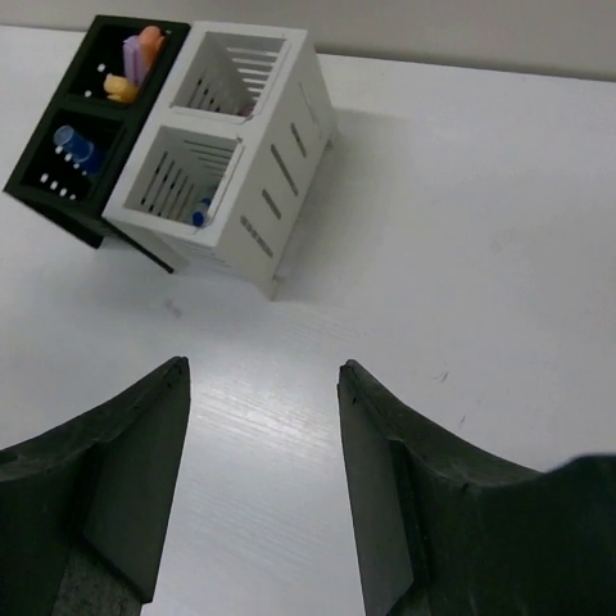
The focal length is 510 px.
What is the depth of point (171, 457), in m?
0.127
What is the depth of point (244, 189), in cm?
36.8
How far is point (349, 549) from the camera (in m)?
0.392
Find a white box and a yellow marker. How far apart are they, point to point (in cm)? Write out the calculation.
White box: pixel (238, 131), depth ≈ 37.5 cm
Yellow marker: pixel (121, 90), depth ≈ 41.3 cm
Offset across the image ≈ 11.1 cm
Depth offset = 41.3 - 37.5 = 3.8 cm
Straight-line distance = √(offset across the image² + depth offset²) = √(11.1² + 3.8²) = 11.7 cm
